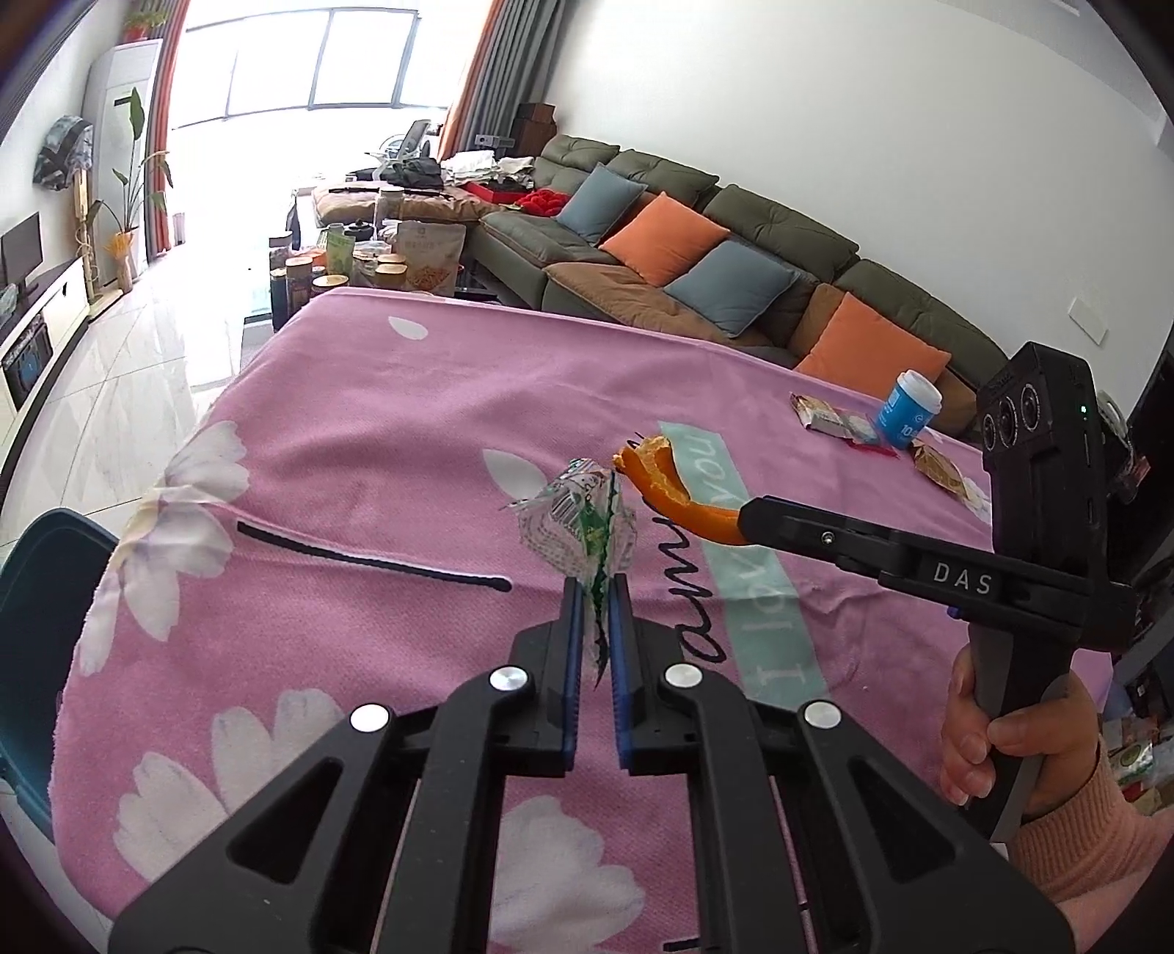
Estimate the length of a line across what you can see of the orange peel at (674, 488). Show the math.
Actual span ≈ 5.5 cm
Edges: (635, 447), (729, 545)
Span in the image = √((729 - 635)² + (545 - 447)²) = 136 px
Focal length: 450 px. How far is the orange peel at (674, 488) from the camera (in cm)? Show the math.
Distance = focal length · actual span / span in the image = 450 · 5.5 / 136 = 18.2 cm
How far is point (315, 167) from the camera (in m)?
2.856
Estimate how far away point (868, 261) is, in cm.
126.1
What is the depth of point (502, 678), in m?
0.076
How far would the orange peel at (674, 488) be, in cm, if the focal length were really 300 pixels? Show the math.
Distance = focal length · actual span / span in the image = 300 · 5.5 / 136 = 12.1 cm
